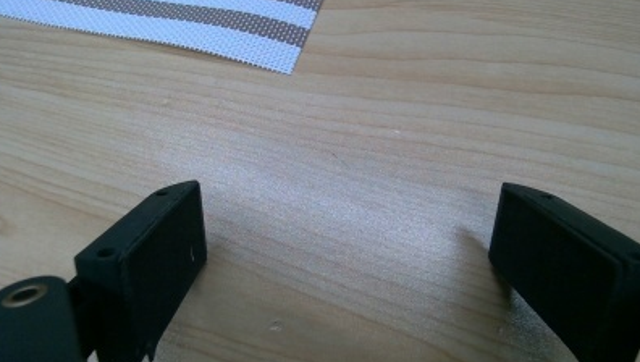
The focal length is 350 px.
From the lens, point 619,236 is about 6.3 centimeters away.
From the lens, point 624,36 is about 14.7 centimeters away.
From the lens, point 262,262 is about 10.1 centimeters away.
